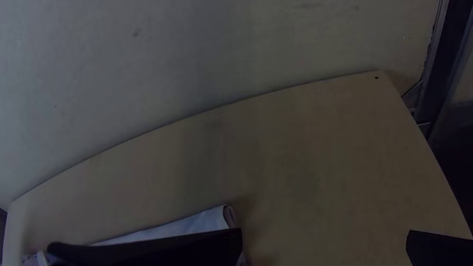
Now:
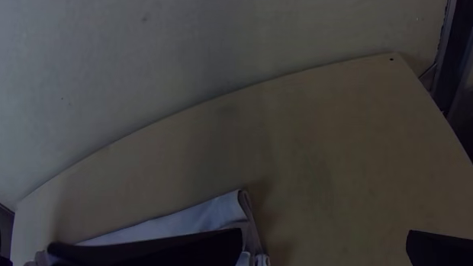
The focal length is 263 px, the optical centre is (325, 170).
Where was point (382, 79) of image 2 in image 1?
[367, 98]
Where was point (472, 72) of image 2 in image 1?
[459, 88]
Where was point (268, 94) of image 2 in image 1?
[255, 110]
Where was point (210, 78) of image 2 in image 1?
[200, 92]
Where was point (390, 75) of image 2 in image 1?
[375, 94]
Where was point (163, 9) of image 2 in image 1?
[155, 24]
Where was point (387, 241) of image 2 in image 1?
[365, 258]
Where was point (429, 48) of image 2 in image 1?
[415, 65]
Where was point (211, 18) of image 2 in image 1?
[201, 34]
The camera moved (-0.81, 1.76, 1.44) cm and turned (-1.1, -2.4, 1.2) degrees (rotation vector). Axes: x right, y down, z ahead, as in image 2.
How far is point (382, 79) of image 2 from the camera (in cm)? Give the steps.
Same point in image 1: (367, 98)
Lens distortion: too large to triangulate
Depth ≈ 39.4 cm
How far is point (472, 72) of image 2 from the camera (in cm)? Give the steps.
Same point in image 1: (459, 88)
Lens distortion: too large to triangulate
Depth ≈ 51.4 cm
